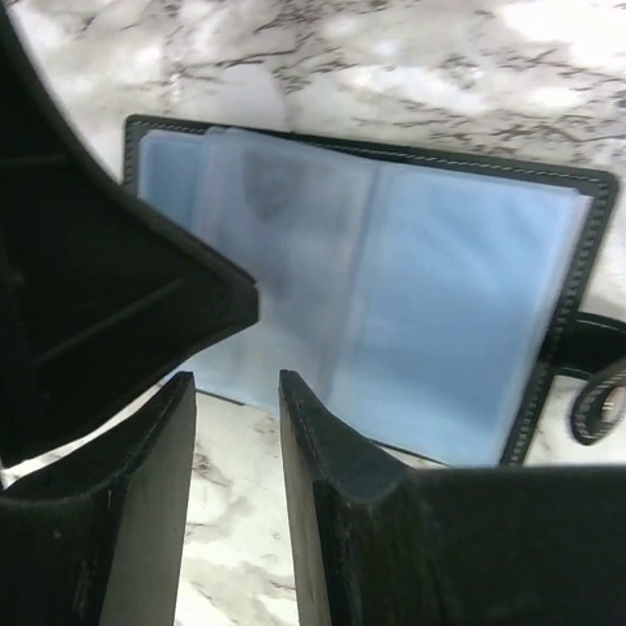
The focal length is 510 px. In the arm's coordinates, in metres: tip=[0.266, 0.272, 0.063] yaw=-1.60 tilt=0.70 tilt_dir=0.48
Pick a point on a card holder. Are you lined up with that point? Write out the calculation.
Card holder: pixel (428, 357)
Going straight down, the gripper lands at: (279, 343)
Offset right in the picture ≈ 0.051 m
Offset up in the picture ≈ 0.000 m
Picture right, in the arm's axes = (cos(yaw), sin(yaw)) = (cos(-1.60), sin(-1.60)) = (-0.029, -1.000)
Picture up, in the arm's axes = (-sin(yaw), cos(yaw)) = (1.000, -0.029)
Move = offset right · picture right + offset up · picture up = 0.051 · (-0.029, -1.000) + 0.000 · (1.000, -0.029) = (-0.001, -0.051) m
New position = tip + move = (0.266, 0.272) + (-0.001, -0.051) = (0.265, 0.221) m
Length of the move = √((-0.001)² + (-0.051)²) = 0.051 m
Lined up (within 0.02 m)? 0.051 ≥ 0.02, so no
